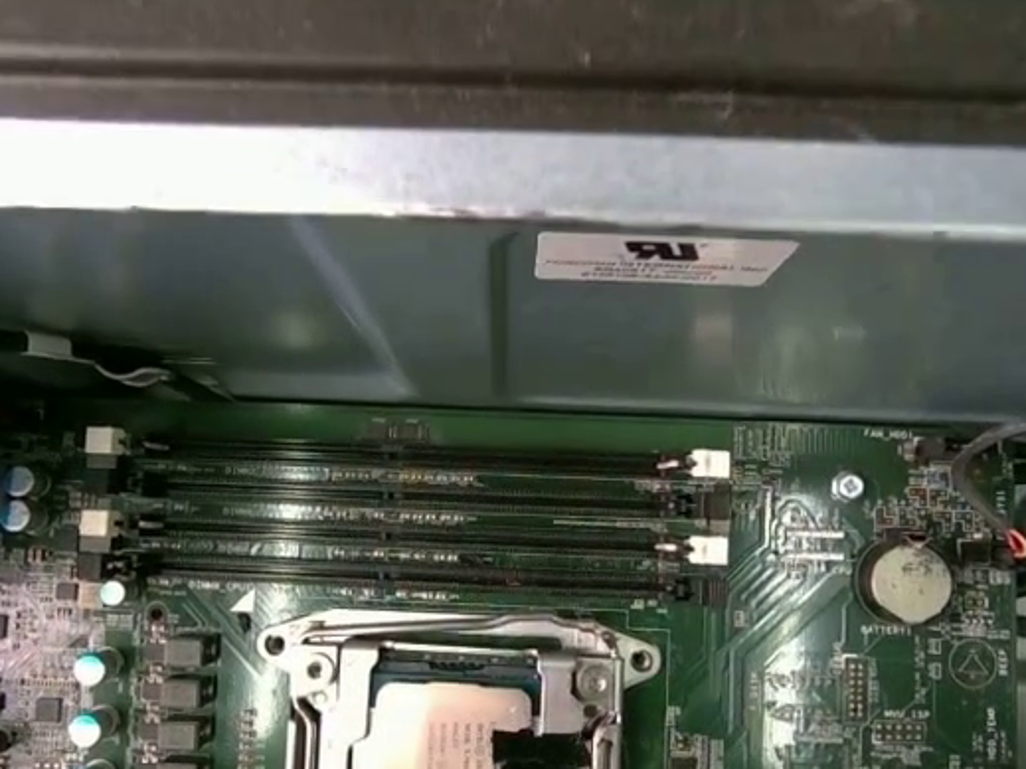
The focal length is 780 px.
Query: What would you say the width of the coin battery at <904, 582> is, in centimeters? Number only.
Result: 2.3
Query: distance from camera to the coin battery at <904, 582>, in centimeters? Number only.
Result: 19.4
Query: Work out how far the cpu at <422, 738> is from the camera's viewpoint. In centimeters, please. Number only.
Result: 19.1
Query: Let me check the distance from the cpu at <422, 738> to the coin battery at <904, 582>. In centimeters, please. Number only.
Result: 12.6
